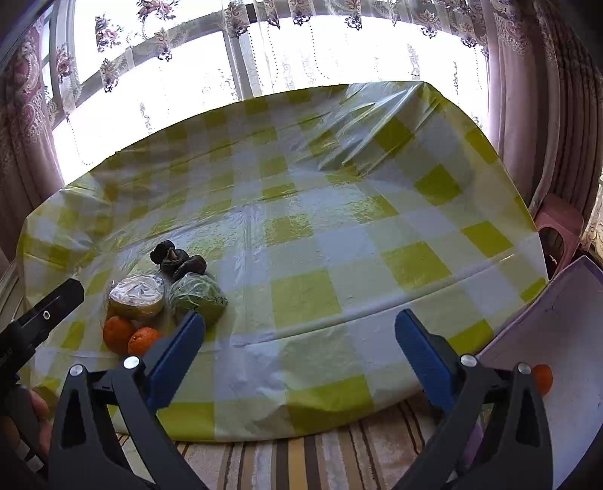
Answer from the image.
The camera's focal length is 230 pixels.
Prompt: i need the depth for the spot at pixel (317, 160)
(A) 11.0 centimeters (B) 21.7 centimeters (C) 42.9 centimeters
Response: C

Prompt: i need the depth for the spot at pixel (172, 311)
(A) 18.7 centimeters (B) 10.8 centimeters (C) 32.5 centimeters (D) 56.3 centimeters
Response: A

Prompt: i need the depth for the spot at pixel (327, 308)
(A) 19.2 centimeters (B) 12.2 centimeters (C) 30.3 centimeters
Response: A

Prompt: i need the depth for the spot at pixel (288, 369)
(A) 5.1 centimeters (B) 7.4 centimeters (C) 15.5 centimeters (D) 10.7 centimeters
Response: C

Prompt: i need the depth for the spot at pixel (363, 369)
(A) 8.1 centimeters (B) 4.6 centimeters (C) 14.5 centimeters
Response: C

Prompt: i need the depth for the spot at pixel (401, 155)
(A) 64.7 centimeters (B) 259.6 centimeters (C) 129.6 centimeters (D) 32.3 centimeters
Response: D

